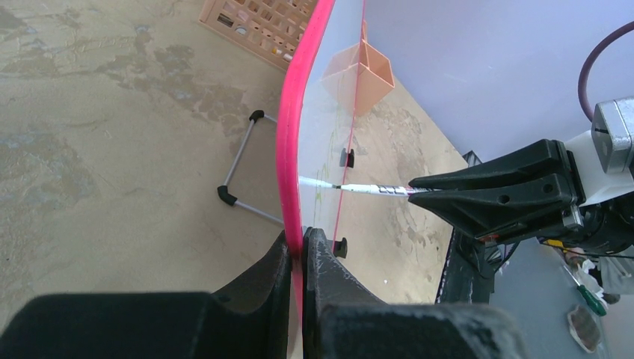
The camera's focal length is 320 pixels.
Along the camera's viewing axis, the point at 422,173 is 67.6 cm out.
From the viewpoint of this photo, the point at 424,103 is 89.1 cm away.
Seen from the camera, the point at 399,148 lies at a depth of 66.6 cm.
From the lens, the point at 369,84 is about 56.0 cm away.
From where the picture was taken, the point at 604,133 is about 23.0 cm away.
